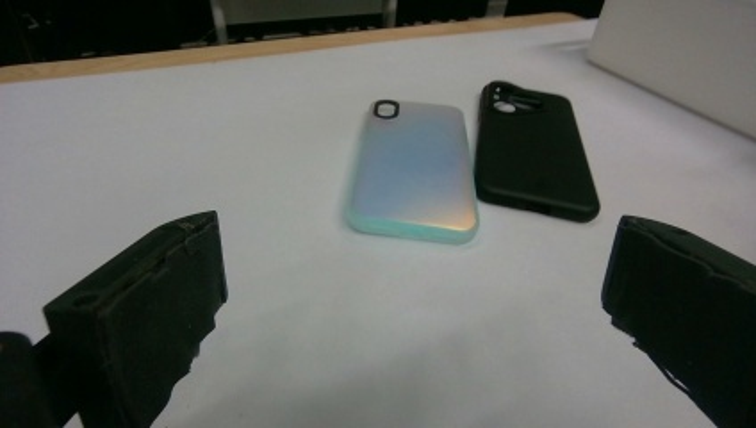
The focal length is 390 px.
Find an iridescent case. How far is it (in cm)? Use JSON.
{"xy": [414, 168], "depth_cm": 25.2}
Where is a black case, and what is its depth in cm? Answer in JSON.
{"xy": [534, 152], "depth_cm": 26.9}
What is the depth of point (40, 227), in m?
0.201
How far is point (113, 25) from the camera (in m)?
1.473
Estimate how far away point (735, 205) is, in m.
0.258
